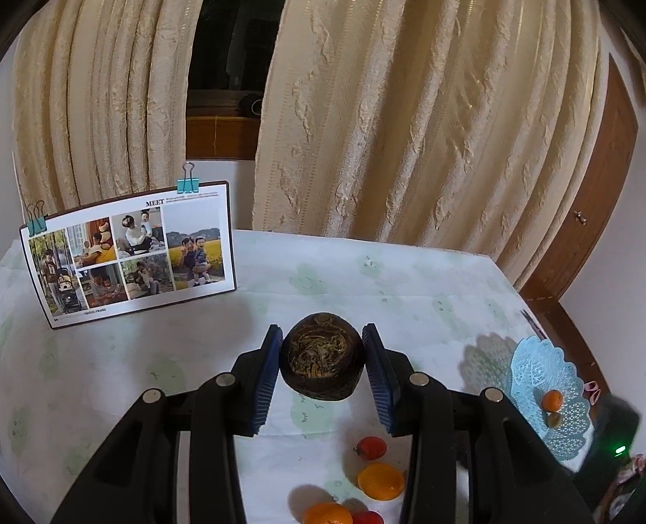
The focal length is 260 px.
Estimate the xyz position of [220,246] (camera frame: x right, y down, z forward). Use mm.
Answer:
(-127, -20, 297)

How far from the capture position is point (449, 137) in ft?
1.802

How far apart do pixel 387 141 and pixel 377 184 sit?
0.383ft

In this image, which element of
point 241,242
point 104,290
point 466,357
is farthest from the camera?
point 241,242

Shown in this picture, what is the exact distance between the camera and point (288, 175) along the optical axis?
0.594m

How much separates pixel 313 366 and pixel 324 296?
10.05 inches

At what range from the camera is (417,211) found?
69.7 centimetres

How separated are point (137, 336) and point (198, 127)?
1.659ft

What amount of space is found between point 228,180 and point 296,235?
344 mm

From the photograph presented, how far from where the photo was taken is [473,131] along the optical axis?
48.9 centimetres

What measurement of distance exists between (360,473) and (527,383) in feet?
1.021

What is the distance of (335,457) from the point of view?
18.9cm

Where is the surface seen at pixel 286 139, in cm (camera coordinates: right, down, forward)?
(-8.4, -28.0, 53.3)

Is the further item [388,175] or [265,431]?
[388,175]

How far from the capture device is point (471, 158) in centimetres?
53.3

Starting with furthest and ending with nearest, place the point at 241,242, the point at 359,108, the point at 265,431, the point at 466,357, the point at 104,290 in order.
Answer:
1. the point at 359,108
2. the point at 241,242
3. the point at 466,357
4. the point at 104,290
5. the point at 265,431

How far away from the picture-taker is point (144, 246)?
243mm

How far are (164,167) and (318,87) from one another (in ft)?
1.246

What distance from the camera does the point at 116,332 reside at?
228mm

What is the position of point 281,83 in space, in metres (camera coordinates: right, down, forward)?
(-0.084, -0.367, 0.425)

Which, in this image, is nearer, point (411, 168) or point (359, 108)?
point (359, 108)

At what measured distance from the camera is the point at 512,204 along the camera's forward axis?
0.701 meters

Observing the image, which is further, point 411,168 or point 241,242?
point 411,168
